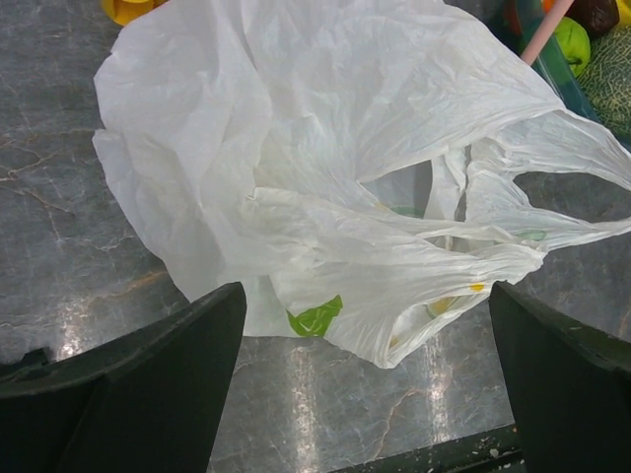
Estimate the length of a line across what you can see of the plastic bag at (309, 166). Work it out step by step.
True size: about 26.5 cm
Endpoints: (156, 254), (511, 53)
Size in pixels = sqrt((511 - 156)^2 + (254 - 53)^2) = 408 px
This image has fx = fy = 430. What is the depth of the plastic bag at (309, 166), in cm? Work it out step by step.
Depth = focal length * true size / size in pixels = 430 * 26.5 / 408 = 27.9 cm
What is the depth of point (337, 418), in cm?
33.7
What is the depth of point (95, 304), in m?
0.273
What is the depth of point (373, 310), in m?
0.269
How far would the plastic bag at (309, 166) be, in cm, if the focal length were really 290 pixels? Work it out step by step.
Depth = focal length * true size / size in pixels = 290 * 26.5 / 408 = 18.8 cm
